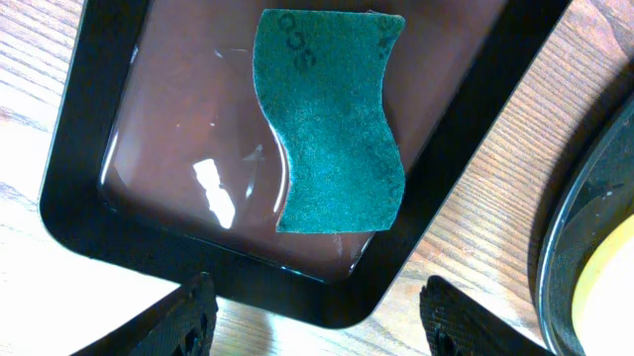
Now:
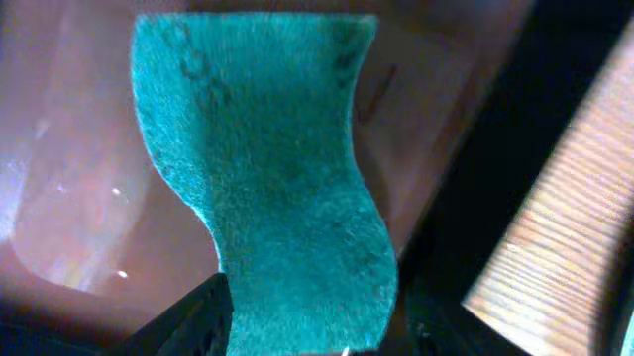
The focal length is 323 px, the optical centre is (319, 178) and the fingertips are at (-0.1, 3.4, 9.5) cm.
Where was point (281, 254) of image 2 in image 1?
[335, 163]
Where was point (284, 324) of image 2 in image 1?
[333, 211]
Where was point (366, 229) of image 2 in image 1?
[387, 152]
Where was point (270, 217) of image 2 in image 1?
[331, 138]
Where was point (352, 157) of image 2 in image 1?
[381, 104]
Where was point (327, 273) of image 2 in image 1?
[362, 179]
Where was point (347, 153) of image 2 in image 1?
[379, 101]
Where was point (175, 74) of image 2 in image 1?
[283, 45]
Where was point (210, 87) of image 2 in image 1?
[304, 54]
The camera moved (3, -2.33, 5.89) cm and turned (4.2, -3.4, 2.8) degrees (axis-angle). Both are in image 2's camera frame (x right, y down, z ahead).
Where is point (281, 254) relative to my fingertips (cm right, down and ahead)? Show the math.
Same point in image 1: (335, 163)
Lens distortion: small
With the camera's turn undone = (335, 163) rotated by (-4.2, 3.4, -2.8) degrees = (354, 185)
Parallax in x = 354 − 281 = 73 px
Pixels from centre = 354 − 319 = 35 px
Depth = (focal length × move right − pixels from centre × move ahead) / parallax = (323 × 3 − 35 × 5.89) / 73 = (969 − 206.15) / 73 = 762.85 / 73 = 10.5 cm
Right of the camera = (x − centre x) × depth / focal length = (281 − 319) × 10.5 / 323 = -1.2 cm
Down from the camera = (y − centre y) × depth / focal length = (254 − 178) × 10.5 / 323 = 2.5 cm
From the fingertips = (right, down, depth) − fingertips = (-1.2, 2.5, 10.5) − (-0.1, 3.4, 9.5) = (-1.1, -0.9, 1.0) cm
Between the fingers? maybe
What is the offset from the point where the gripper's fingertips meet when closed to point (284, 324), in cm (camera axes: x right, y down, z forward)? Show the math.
Same point in image 1: (333, 211)
Lens distortion: small
With the camera's turn undone = (333, 211) rotated by (-4.2, 3.4, -2.8) degrees = (355, 234)
Parallax in y = 234 − 324 = -90 px
Pixels from centre = 234 − 178 = 56 px
Depth = (focal length × move down − pixels from centre × move ahead) / parallax = (323 × (-2.33) − 56 × 5.89) / (-90) = (-752.59 − 329.84) / (-90) = -1082.43 / (-90) = 12.0 cm
Right of the camera = (x − centre x) × depth / focal length = (284 − 319) × 12.0 / 323 = -1.3 cm
Down from the camera = (y − centre y) × depth / focal length = (324 − 178) × 12.0 / 323 = 5.4 cm
From the fingertips = (right, down, depth) − fingertips = (-1.3, 5.4, 12.0) − (-0.1, 3.4, 9.5) = (-1.2, 2.0, 2.5) cm
Between the fingers? no
